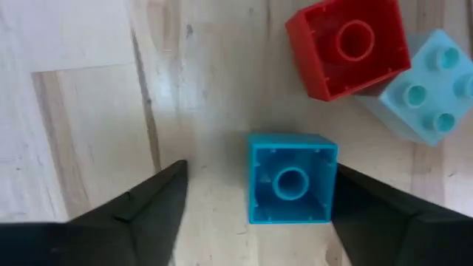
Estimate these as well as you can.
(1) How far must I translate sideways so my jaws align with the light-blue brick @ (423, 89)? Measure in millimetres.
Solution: Right: 58 mm
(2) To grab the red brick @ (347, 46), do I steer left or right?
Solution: Right
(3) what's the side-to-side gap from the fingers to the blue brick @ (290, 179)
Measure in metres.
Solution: Right: 0.010 m
